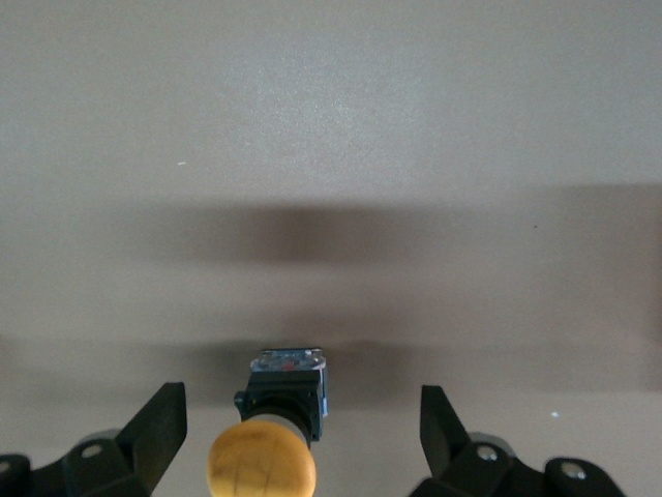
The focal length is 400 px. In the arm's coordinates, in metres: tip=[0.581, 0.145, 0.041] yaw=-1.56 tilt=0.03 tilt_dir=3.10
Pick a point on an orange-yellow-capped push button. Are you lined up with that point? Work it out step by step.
Orange-yellow-capped push button: pixel (259, 460)
Where the gripper would land: (308, 385)
Error right in the picture ≈ -0.015 m
Error up in the picture ≈ -0.007 m
Picture right, in the arm's axes = (cos(yaw), sin(yaw)) = (cos(-1.56), sin(-1.56)) = (0.011, -1.000)
Picture up, in the arm's axes = (-sin(yaw), cos(yaw)) = (1.000, 0.011)
Move = error right × picture right + error up × picture up = -0.015 × (0.011, -1.000) + (-0.007) × (1.000, 0.011) = (-0.007, 0.015) m
Target = tip + move = (0.581, 0.145) + (-0.007, 0.015) = (0.574, 0.160) m
Length of the move = √((-0.007)² + 0.015²) = 0.017 m
Lined up (within 0.02 m)? 0.017 < 0.02, so yes
